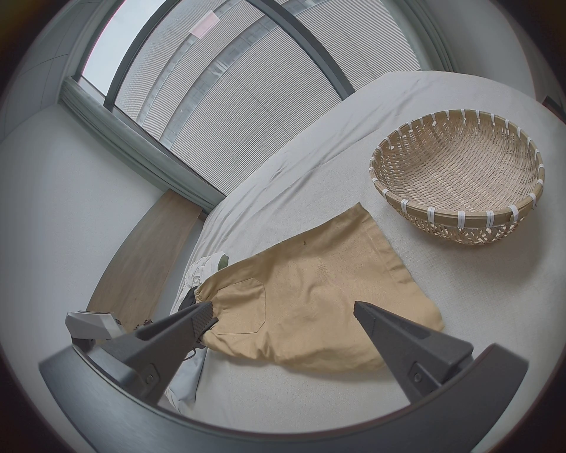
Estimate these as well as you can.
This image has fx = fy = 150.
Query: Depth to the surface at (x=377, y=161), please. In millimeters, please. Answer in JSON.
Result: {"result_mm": 225}
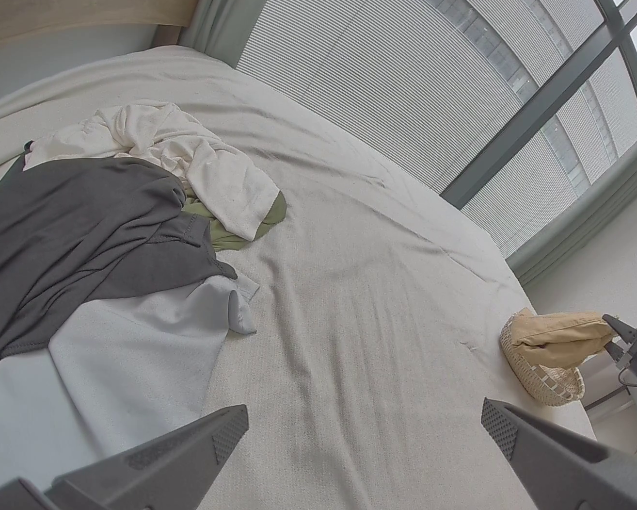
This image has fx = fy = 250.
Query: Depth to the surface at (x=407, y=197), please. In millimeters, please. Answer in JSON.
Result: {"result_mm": 844}
